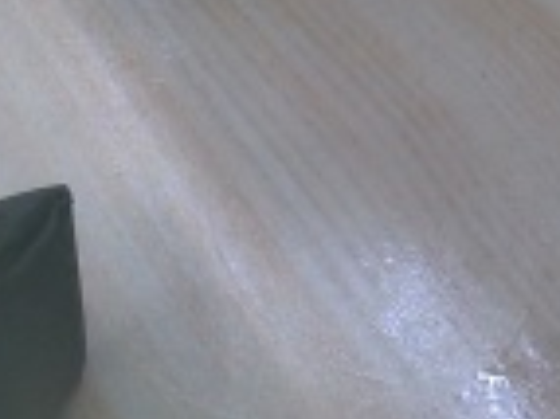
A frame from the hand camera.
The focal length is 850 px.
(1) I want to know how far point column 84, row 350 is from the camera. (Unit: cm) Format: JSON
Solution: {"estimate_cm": 10.4}
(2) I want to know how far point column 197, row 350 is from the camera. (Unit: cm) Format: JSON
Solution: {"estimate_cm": 10.5}
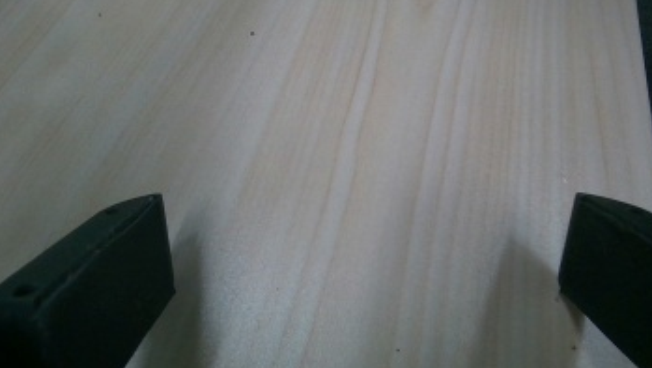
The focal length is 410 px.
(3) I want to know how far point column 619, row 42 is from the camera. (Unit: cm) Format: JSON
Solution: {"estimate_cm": 13.5}
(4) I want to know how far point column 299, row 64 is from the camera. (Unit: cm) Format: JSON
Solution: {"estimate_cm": 12.9}
